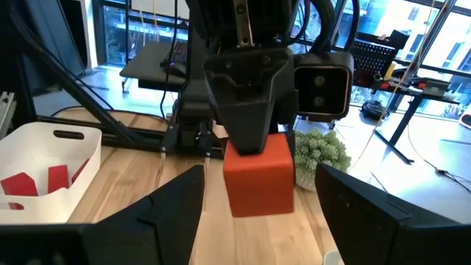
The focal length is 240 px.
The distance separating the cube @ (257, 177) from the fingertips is 0.4 cm.
